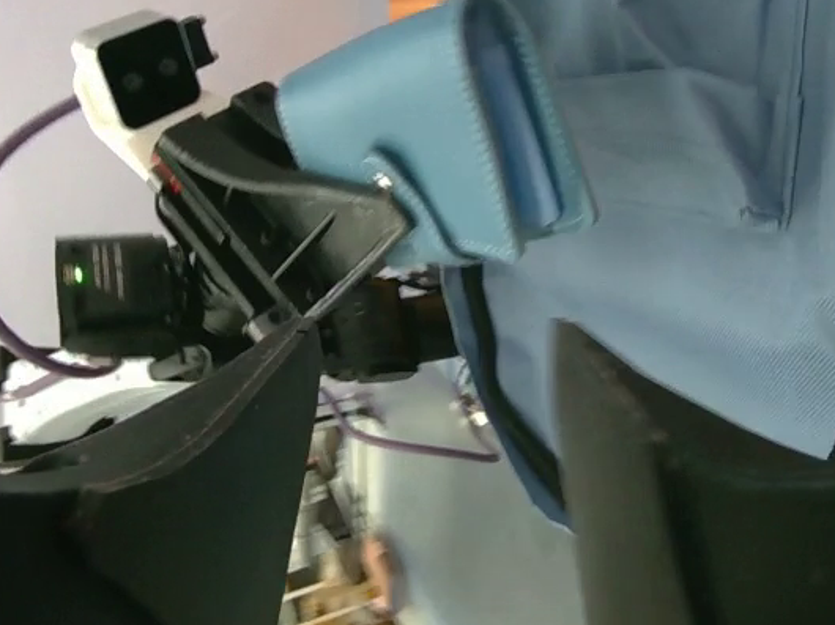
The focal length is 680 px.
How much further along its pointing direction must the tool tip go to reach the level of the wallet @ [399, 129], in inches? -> 3.0
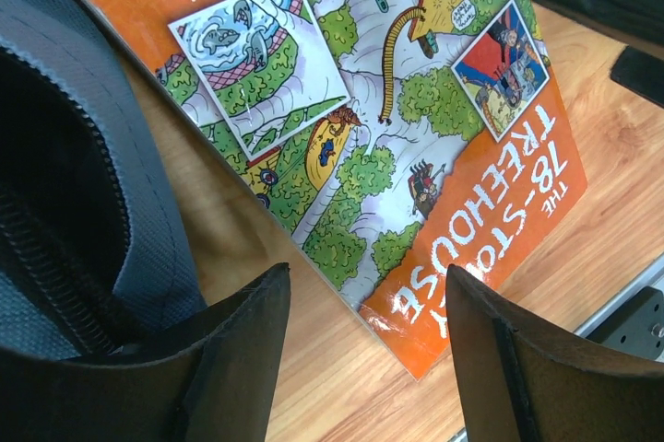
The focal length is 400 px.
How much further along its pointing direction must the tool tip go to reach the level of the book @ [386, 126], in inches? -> 1.2
